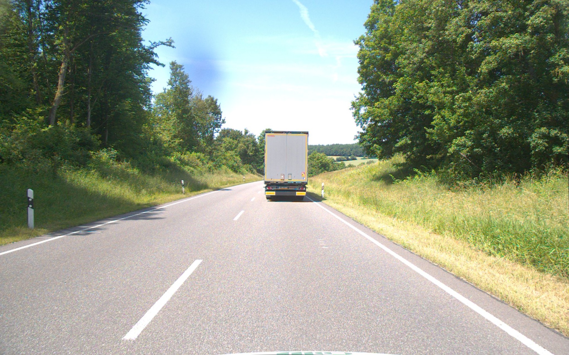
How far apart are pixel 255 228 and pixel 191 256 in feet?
17.1

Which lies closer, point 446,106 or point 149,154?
point 446,106

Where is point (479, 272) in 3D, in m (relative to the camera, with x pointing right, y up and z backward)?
(2.90, -1.43, -7.28)

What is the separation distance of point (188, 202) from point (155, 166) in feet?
88.5

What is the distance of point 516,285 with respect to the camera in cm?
649

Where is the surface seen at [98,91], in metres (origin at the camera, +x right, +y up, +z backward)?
(-19.82, 8.23, -49.75)

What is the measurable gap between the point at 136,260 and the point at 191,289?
2504mm

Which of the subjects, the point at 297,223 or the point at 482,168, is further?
the point at 482,168

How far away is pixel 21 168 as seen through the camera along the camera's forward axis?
24.7m

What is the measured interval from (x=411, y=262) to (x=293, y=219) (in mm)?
8463

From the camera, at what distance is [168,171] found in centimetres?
5206

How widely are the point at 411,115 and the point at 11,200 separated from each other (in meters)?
24.5

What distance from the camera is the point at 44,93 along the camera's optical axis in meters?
41.0

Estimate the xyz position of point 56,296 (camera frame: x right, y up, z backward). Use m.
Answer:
(-2.89, -1.45, -5.96)

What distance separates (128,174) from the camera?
127 ft

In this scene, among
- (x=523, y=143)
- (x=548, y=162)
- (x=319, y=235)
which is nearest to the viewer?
(x=319, y=235)

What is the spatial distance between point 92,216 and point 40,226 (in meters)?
3.58

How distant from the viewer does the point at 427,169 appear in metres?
30.5

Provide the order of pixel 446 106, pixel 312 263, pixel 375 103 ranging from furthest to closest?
pixel 375 103 → pixel 446 106 → pixel 312 263

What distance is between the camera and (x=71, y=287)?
21.2 feet

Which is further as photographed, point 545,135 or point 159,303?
point 545,135

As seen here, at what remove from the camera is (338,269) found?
7.89 m

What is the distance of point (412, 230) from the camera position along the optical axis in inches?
539
